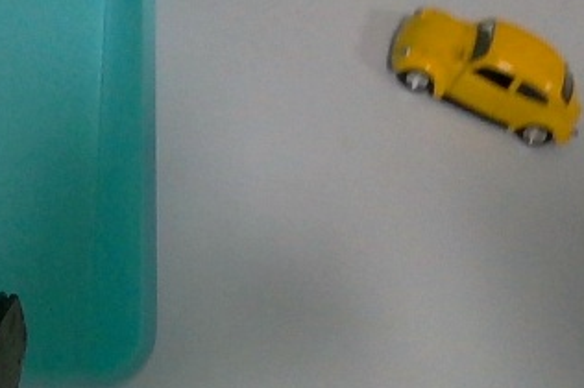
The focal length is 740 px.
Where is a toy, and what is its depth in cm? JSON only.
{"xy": [488, 67], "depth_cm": 36.9}
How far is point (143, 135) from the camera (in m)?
0.214
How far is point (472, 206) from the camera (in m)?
0.364
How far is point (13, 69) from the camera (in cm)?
32.9
